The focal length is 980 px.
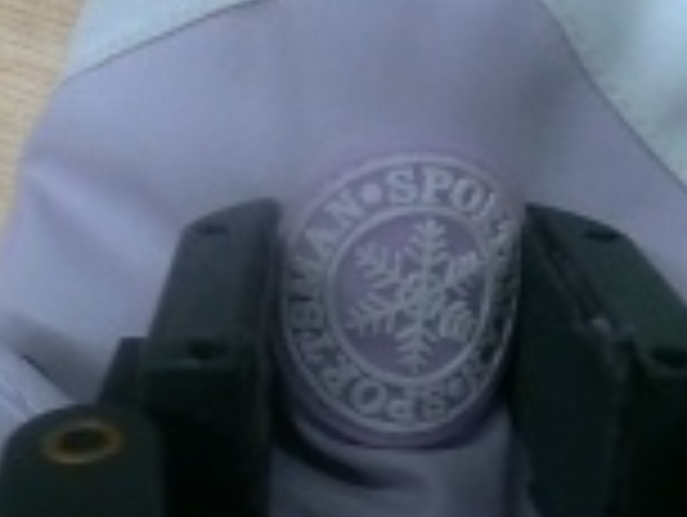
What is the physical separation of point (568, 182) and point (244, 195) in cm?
3.4

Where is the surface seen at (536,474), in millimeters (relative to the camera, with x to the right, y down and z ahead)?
(17, 20, 90)

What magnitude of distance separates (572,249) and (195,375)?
0.125ft

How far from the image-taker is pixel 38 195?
0.111 metres

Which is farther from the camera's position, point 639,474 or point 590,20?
point 590,20

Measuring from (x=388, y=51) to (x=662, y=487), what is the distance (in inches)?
2.03

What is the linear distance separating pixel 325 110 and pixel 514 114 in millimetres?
19

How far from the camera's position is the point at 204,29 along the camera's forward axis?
106mm

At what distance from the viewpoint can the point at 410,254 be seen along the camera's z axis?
0.306 feet

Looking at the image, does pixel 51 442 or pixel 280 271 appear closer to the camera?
pixel 51 442

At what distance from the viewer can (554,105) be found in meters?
0.105

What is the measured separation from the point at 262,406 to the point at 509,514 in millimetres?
31

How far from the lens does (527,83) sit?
102 mm

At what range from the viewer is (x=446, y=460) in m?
0.095

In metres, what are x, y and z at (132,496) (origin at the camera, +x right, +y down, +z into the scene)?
(-0.013, 0.015, 0.062)

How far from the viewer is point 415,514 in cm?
9.3

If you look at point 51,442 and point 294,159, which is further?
point 294,159

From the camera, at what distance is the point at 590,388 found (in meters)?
0.078

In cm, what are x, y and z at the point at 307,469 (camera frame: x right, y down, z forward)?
(-0.4, 2.1, 9.6)

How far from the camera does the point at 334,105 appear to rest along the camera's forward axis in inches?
3.97

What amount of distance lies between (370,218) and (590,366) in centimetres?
2.6
